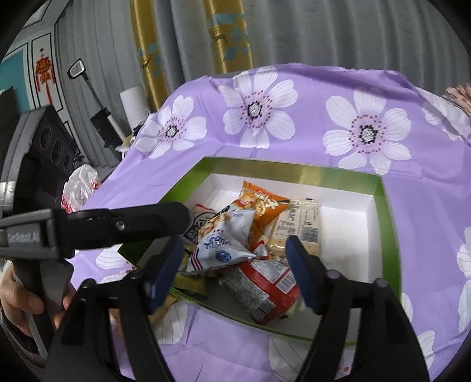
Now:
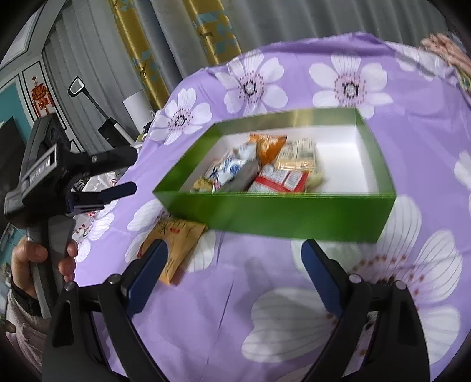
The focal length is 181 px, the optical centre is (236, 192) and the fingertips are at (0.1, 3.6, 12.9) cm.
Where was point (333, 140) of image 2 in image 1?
[342, 205]
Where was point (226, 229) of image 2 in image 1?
[200, 304]
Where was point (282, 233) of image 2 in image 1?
[263, 326]
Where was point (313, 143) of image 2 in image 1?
[319, 209]
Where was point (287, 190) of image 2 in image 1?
[279, 292]
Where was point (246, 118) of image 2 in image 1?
[243, 158]
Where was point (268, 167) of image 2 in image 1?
[261, 250]
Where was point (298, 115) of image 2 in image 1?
[307, 172]
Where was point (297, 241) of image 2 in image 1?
[277, 339]
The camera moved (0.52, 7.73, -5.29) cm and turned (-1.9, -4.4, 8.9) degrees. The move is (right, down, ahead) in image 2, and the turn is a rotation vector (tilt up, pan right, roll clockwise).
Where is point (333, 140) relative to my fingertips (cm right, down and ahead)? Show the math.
Same point in image 1: (342, 205)
Lens distortion: too large to triangulate
Estimated depth ≈ 27.4 cm
Right of the camera ≈ 16.9 cm
Down from the camera ≈ -9.0 cm
From the fingertips = (right, down, depth) − fingertips = (16.9, -9.0, 27.4) − (0.1, 3.6, 12.9) = (16.8, -12.6, 14.5) cm
Would the fingertips close on that exact spot? no
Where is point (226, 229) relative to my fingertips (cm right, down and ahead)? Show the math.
Same point in image 1: (200, 304)
Lens distortion: too large to triangulate
Estimated depth ≈ 21.9 cm
Right of the camera ≈ -1.3 cm
Down from the camera ≈ 4.6 cm
From the fingertips = (right, down, depth) − fingertips = (-1.3, 4.6, 21.9) − (0.1, 3.6, 12.9) = (-1.4, 1.0, 9.0) cm
Would the fingertips close on that exact spot? no
